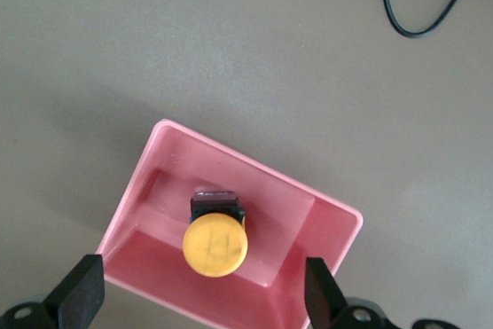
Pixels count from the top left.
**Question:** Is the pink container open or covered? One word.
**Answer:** Open

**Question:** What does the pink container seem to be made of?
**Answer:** Smooth plastic

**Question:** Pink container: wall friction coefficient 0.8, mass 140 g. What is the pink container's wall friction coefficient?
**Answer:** 0.8

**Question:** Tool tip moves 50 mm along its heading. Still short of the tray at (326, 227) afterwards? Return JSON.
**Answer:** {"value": true}

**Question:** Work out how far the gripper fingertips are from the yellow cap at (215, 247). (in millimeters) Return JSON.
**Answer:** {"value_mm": 40}

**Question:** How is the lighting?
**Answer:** The lighting is soft and fairly even, with faint shadows.

